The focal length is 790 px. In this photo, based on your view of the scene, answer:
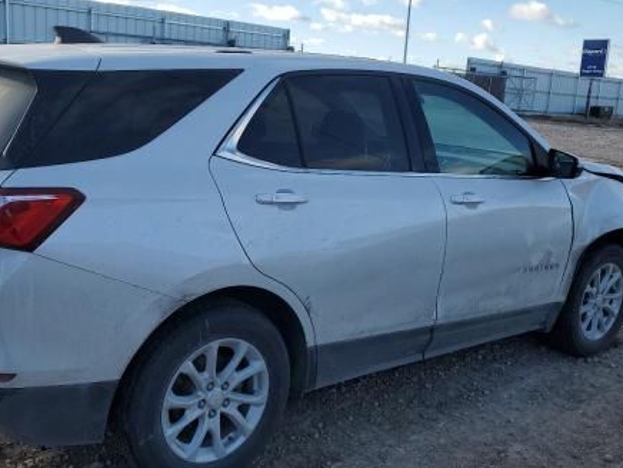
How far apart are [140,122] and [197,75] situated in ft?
1.22

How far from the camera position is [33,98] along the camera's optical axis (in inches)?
110

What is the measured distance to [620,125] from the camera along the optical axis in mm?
42705

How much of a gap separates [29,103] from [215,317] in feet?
3.44

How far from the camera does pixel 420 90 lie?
4.05 metres

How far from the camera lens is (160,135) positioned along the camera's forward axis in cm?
298

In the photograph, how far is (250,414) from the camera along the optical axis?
3289 millimetres

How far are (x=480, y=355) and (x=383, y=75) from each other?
2.05 m

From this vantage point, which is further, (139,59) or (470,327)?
(470,327)

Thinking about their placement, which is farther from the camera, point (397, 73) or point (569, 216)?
point (569, 216)

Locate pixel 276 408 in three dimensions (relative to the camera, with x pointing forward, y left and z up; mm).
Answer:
(3343, 150, -745)

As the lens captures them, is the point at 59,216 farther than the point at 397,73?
No

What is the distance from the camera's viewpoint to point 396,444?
378 centimetres

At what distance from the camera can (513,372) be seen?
482 centimetres

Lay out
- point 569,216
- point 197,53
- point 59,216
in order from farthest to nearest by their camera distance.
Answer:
point 569,216
point 197,53
point 59,216

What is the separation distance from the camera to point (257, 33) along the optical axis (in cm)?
2843

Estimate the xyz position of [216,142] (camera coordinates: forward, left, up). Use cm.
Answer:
(310, 38, 36)

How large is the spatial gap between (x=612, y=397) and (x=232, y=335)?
257cm

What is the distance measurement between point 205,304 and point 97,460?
3.06 feet

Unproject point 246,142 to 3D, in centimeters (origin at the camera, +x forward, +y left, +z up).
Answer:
(321, 27, 37)

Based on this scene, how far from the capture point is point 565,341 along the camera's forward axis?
5.05 metres

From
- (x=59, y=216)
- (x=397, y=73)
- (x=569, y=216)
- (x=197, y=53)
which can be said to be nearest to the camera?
(x=59, y=216)

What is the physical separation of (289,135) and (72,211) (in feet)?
3.54
